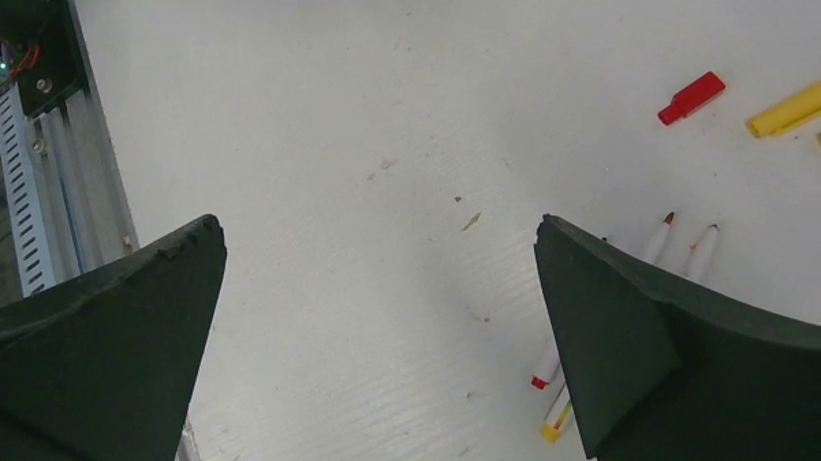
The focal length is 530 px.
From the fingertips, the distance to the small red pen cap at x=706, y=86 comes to 22.3 centimetres.
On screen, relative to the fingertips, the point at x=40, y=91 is higher.
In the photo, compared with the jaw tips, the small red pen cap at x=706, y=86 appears higher.
